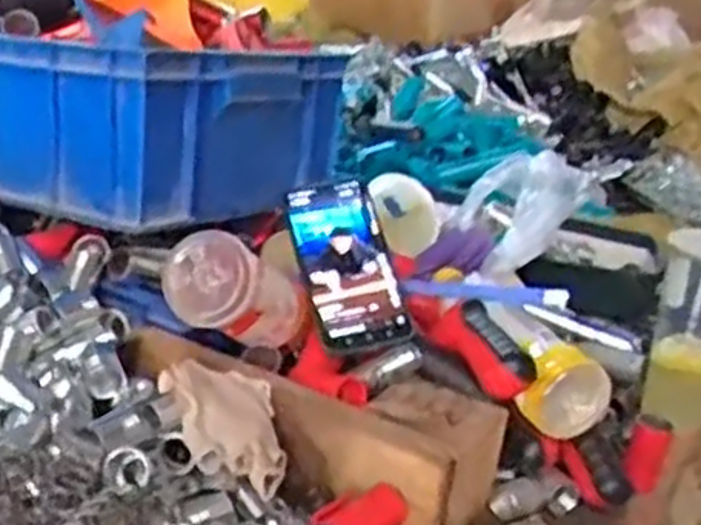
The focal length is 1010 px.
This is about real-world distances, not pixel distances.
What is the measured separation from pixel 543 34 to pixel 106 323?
138.9 centimetres

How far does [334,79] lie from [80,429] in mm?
434

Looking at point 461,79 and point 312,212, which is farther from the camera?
point 461,79

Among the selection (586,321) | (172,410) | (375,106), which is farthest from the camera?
(375,106)

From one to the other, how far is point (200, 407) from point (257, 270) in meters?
0.103

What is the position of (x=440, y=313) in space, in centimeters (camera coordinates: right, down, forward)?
(7.6, 4.4, 86.1)

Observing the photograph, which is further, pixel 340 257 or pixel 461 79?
pixel 461 79

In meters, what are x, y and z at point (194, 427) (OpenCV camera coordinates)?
(-0.106, 0.112, 0.677)

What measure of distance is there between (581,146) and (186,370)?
3.519ft

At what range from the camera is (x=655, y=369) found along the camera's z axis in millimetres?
972

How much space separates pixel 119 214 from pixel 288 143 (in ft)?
0.659

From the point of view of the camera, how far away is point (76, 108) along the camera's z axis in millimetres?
795

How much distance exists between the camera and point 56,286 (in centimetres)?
79.3

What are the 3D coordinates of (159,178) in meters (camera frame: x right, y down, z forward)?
(-0.151, -0.066, 0.791)

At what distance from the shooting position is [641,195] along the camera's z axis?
1582mm

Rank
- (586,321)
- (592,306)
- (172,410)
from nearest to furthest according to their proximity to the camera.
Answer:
(172,410) < (586,321) < (592,306)

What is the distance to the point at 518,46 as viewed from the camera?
197.2 cm

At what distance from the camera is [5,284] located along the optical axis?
0.740m

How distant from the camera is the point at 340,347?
0.788m

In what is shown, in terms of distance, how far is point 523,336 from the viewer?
807 millimetres

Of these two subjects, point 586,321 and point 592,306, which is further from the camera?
point 592,306

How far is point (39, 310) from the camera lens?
71.8cm

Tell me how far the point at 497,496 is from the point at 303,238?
10.15 inches
